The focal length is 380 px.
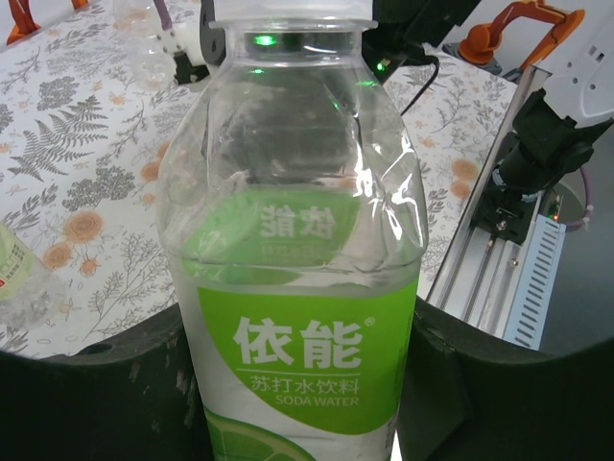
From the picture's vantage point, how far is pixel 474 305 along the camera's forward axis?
43.5 centimetres

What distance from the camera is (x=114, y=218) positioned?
44.1 centimetres

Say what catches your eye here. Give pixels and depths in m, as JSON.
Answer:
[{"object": "green bottle", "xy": [298, 289], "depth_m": 0.078}]

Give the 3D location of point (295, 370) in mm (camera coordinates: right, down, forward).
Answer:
(-2, 32, 86)

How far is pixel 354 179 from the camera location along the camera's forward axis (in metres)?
0.08

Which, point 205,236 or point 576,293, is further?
point 576,293

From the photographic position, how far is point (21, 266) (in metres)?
0.31

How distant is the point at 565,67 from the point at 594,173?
0.27 m

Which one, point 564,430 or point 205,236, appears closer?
point 564,430

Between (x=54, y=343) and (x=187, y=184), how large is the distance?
37.5 centimetres

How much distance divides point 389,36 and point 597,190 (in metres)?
0.51

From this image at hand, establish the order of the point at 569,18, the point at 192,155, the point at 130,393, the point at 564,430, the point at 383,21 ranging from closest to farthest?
the point at 564,430, the point at 130,393, the point at 192,155, the point at 383,21, the point at 569,18

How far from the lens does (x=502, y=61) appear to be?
0.72 meters

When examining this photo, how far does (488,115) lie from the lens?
0.61 metres

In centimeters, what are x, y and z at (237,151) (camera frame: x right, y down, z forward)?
(-1.4, -1.7, 8.2)

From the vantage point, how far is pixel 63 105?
52.2cm

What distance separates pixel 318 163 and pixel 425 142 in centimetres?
53.0

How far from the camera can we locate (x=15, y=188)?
447 millimetres
